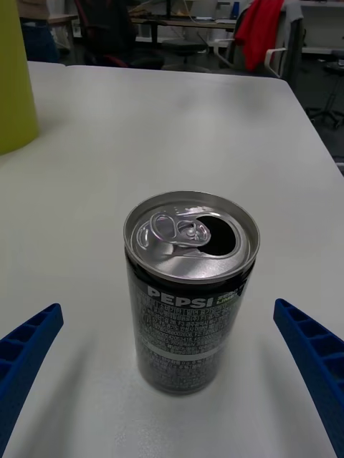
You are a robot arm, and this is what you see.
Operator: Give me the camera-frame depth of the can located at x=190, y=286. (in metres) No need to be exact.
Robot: roughly 0.09 m
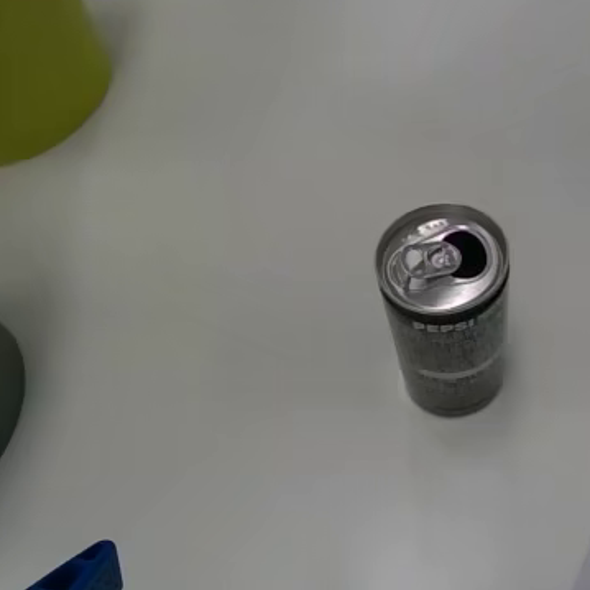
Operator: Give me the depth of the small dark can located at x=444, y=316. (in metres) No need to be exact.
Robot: roughly 0.24 m
